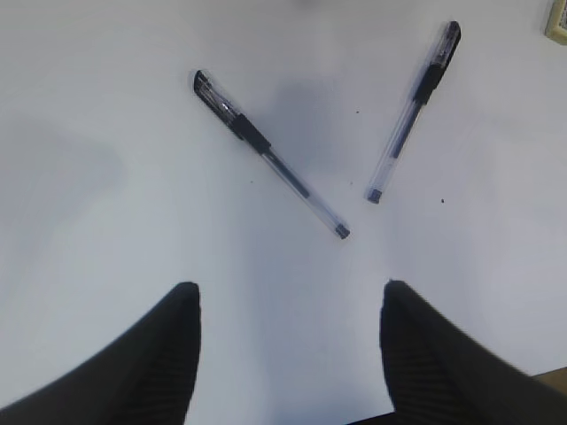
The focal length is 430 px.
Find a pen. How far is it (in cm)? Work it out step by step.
Location: (431, 77)
Opposite edges: (368, 200), (458, 24)
Size in the image = √((458 - 368)² + (200 - 24)²) = 198 px
Physical size ≈ 14.9 cm
Distance from the camera = focal length · physical size / size in the image = 430 · 14.9 / 198 = 32.4 cm
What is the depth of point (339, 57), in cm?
31.6
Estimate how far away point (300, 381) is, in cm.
30.5
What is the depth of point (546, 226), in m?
0.347
